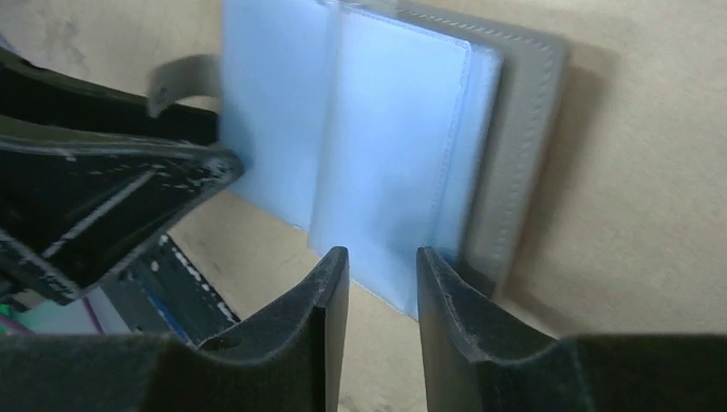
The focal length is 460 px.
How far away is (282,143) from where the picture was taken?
192mm

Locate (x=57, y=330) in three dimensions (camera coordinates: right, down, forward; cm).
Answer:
(-36.1, 14.7, 55.6)

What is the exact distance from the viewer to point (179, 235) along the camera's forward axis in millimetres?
306

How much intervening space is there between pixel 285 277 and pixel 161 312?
158mm

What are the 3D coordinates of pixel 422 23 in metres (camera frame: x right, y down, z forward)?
(0.017, -0.054, 0.135)

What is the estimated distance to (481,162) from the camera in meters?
0.130

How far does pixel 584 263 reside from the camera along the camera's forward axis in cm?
13.0

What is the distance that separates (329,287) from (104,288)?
0.378 metres

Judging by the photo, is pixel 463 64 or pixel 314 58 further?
pixel 314 58

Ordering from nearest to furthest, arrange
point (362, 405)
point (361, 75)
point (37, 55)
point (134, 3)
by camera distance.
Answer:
point (361, 75)
point (362, 405)
point (134, 3)
point (37, 55)

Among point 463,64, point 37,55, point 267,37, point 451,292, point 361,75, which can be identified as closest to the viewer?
point 451,292

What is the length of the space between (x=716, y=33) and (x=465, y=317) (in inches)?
3.36

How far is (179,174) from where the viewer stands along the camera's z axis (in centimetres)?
19.0

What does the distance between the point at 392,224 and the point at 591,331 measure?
70mm

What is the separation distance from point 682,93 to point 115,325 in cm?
45.0

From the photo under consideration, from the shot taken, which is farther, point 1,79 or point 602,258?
point 1,79

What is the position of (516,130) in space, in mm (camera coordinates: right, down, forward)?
(42, -21, 123)

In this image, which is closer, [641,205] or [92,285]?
[641,205]

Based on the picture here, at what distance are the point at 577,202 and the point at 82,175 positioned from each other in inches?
6.68

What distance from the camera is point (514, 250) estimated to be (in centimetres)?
14.4

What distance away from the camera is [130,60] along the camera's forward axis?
29.3 cm

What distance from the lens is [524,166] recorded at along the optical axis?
0.407 ft

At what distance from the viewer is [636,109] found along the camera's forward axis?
0.112 metres
